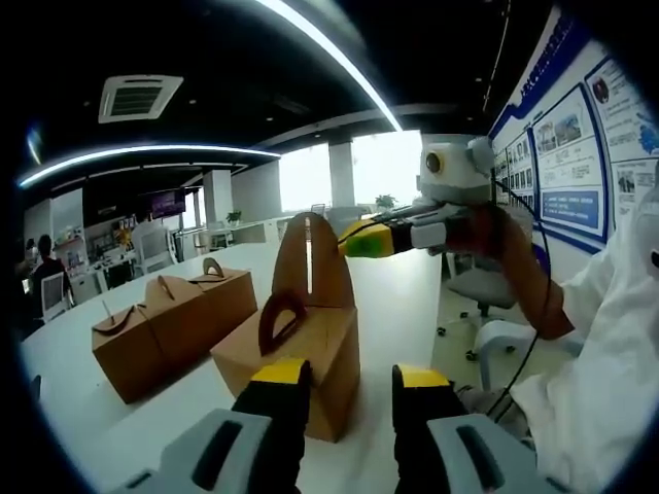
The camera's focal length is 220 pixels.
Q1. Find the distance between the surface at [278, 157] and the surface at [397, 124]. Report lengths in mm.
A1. 3151

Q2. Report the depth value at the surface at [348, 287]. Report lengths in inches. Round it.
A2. 8

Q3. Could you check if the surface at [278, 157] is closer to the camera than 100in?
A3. Nope

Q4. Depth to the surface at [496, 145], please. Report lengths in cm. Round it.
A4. 273

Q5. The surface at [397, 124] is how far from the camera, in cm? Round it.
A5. 342

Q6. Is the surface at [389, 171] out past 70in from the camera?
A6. Yep

